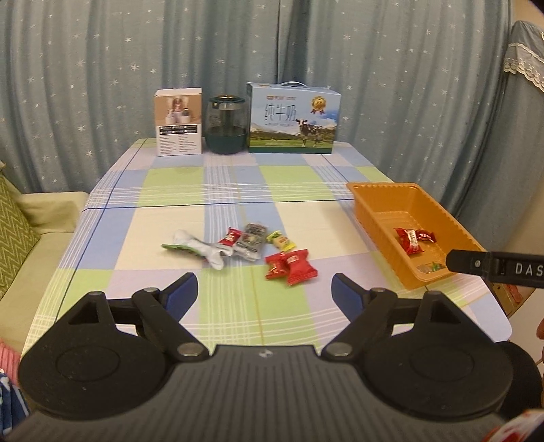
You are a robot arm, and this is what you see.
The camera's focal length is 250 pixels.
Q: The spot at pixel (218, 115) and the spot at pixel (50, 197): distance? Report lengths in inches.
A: 31.5
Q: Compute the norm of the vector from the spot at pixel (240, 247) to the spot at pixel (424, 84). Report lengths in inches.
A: 45.2
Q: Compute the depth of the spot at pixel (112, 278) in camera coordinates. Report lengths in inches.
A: 13.1
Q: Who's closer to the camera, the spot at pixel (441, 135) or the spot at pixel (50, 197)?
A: spot at pixel (50, 197)
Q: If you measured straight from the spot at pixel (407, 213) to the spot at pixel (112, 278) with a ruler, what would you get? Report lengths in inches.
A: 24.7
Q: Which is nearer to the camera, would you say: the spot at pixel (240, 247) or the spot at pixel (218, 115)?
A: spot at pixel (240, 247)
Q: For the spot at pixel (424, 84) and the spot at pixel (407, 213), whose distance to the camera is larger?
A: spot at pixel (424, 84)
